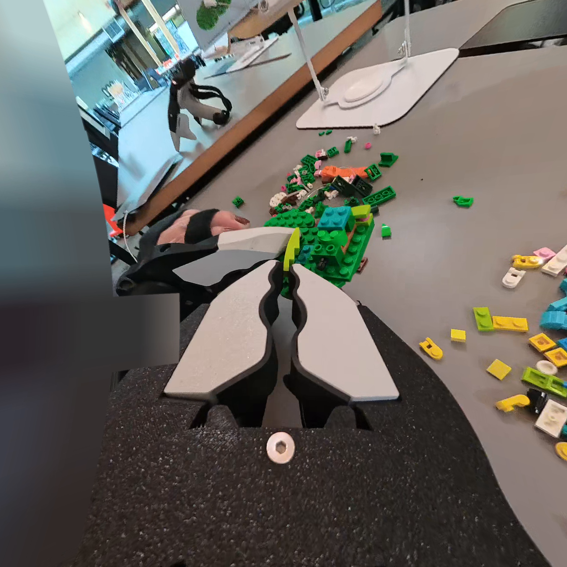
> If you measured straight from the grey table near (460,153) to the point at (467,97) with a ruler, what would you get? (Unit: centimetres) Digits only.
10.5
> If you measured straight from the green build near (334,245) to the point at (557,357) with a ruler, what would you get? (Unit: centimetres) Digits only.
13.9
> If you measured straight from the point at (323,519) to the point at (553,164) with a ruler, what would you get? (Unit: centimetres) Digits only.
29.6
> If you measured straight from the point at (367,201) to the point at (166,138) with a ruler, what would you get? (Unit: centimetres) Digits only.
79.1
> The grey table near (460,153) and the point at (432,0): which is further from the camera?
point at (432,0)
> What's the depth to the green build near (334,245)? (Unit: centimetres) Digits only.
13.6
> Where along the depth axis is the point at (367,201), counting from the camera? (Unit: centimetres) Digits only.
26.6
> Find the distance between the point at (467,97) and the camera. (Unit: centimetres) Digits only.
28.4
